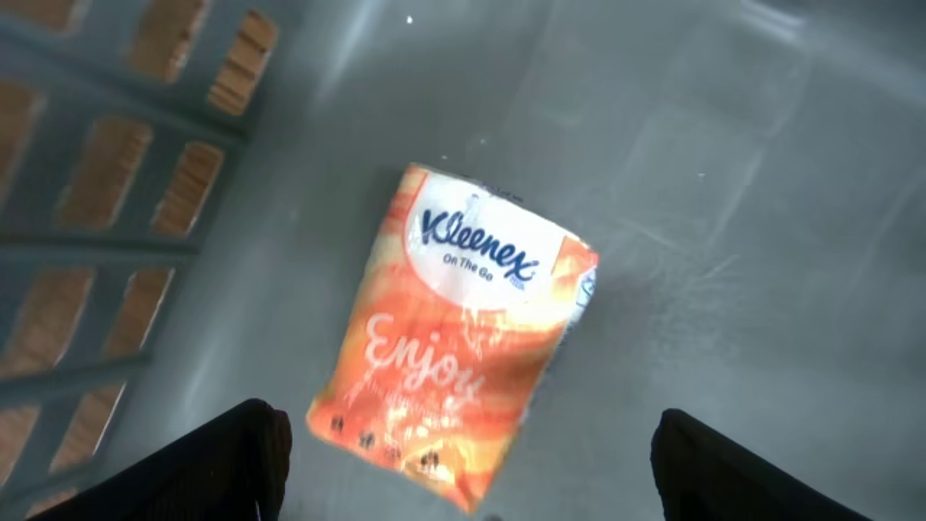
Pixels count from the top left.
10 cm of clearance, enough for the orange plastic Kleenex tissue pack?
Options: Yes | No
Yes
Depth reading at the orange plastic Kleenex tissue pack?
Options: 17.5 cm | 42.6 cm | 27.3 cm | 11.2 cm
11.2 cm
Could you tell me how long the orange plastic Kleenex tissue pack is in the real world?
Options: 7.3 cm | 5.1 cm
7.3 cm
